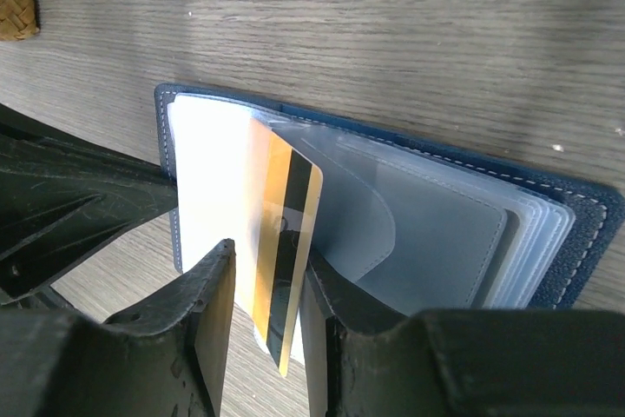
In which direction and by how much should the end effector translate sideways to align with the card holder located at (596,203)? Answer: 8.4 centimetres to the right.
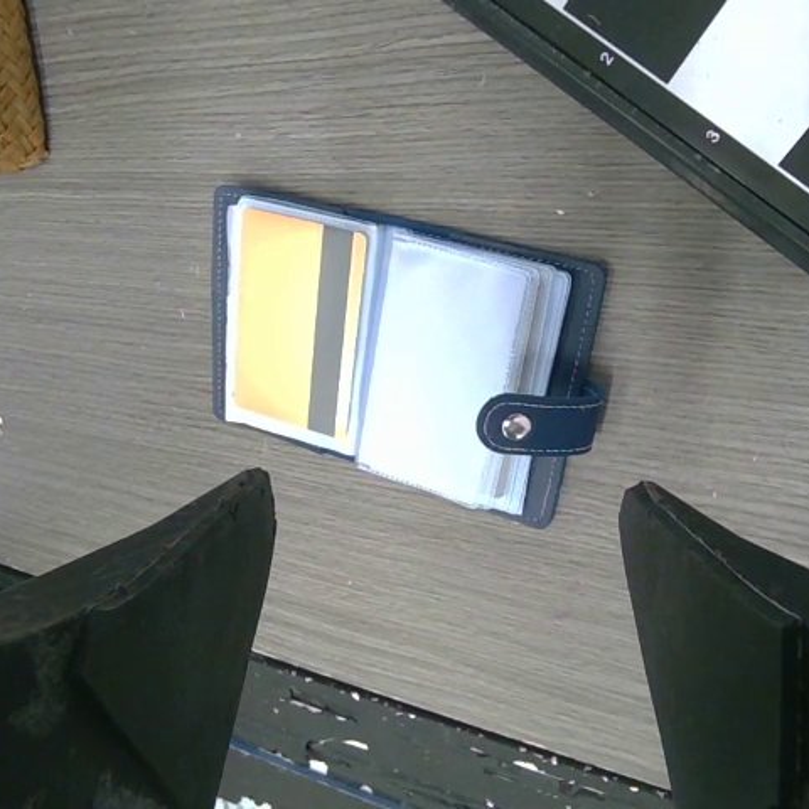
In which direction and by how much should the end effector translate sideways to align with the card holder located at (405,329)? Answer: 1.8 centimetres to the left.
